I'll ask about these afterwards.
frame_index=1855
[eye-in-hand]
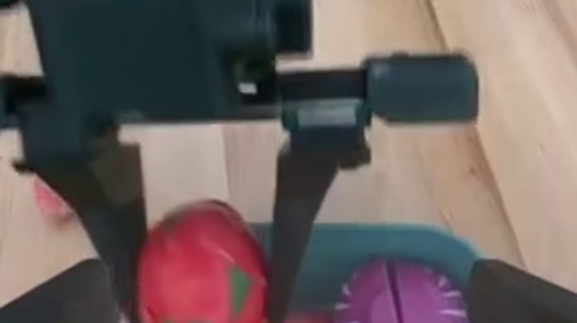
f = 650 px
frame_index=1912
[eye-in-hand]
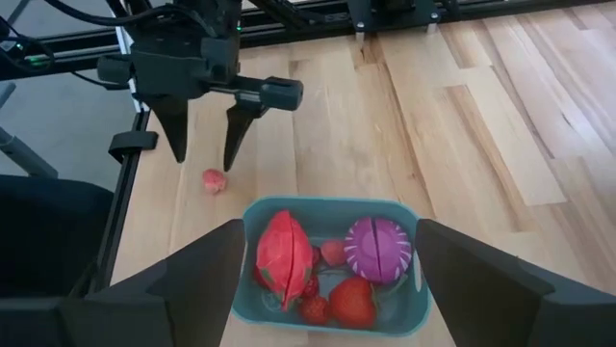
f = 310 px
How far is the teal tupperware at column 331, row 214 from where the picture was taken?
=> 282 mm.
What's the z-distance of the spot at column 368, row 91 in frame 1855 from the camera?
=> 193 mm.
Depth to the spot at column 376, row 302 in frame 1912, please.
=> 260 mm.
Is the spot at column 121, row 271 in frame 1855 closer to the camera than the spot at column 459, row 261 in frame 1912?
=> No.
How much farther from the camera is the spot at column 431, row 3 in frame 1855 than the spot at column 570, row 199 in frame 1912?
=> 103 mm.
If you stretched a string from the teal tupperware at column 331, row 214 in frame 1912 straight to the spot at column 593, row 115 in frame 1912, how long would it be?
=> 344 mm.
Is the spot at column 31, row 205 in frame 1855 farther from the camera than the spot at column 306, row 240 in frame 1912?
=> Yes.
